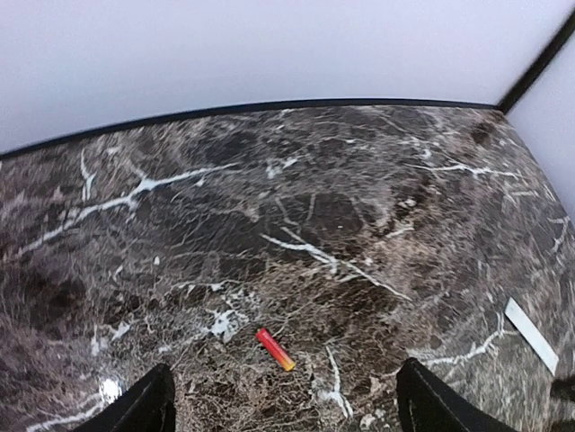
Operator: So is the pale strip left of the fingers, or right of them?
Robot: Right
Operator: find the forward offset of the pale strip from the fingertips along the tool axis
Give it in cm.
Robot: 17.5 cm
